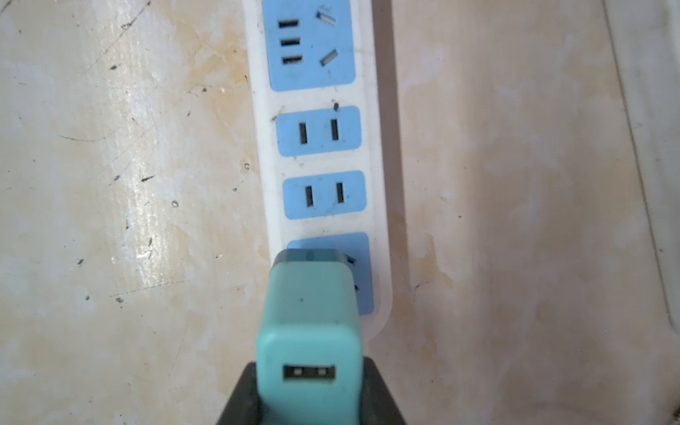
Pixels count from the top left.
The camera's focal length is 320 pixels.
Operator: What's the 3D distance pixel (636, 419) to pixel (212, 74)? Roughly is fine. Reply in plain English.
Robot: Pixel (636, 419) and pixel (212, 74) sit about 29 cm from each other.
Operator: Quick check: how far is pixel (410, 322) from pixel (293, 308)? Roughly is fine. Reply in plain English.
Robot: distance from pixel (410, 322) to pixel (293, 308) is roughly 11 cm
Operator: Is pixel (293, 308) nearer the camera than pixel (212, 74), or is it the reverse? Reply in plain English.
Robot: Of pixel (293, 308) and pixel (212, 74), nearest the camera position is pixel (293, 308).
